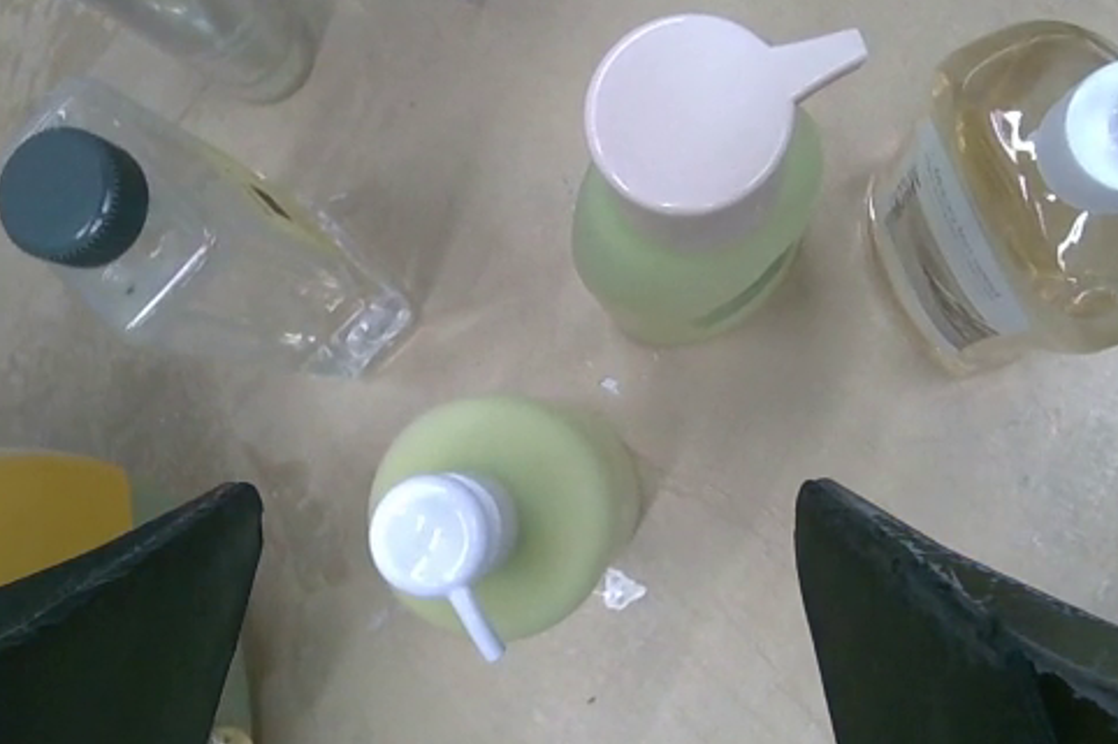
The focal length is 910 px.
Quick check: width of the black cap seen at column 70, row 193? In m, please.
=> roughly 0.038 m
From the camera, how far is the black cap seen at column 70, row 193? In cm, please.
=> roughly 22.9 cm
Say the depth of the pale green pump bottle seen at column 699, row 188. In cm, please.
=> roughly 20.3 cm
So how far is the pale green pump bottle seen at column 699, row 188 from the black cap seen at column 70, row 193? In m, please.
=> roughly 0.159 m
